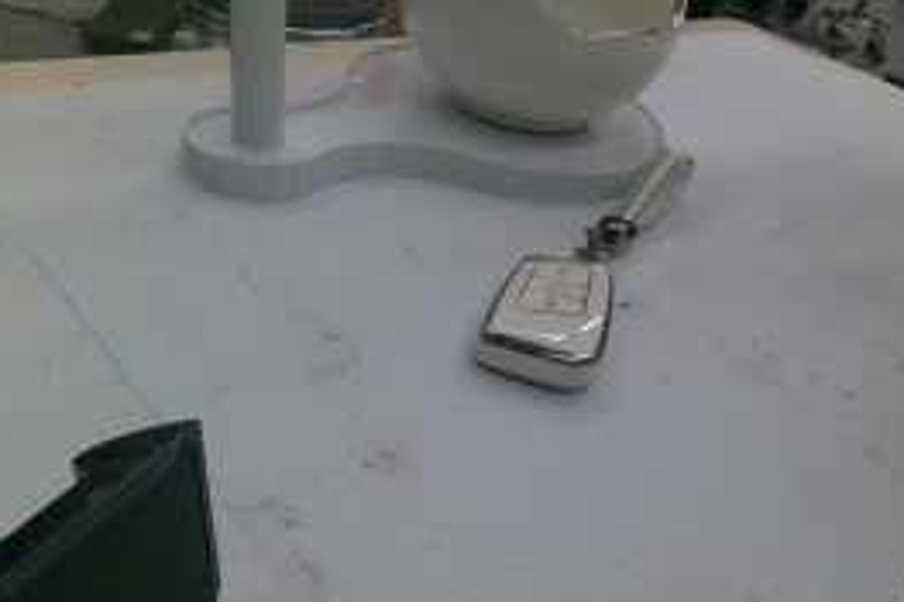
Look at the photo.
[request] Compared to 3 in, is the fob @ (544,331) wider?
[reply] no
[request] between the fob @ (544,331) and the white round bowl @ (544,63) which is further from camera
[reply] The farther one is the white round bowl.
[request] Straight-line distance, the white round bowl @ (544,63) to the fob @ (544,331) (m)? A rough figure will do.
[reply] Somewhere around 0.15 m.
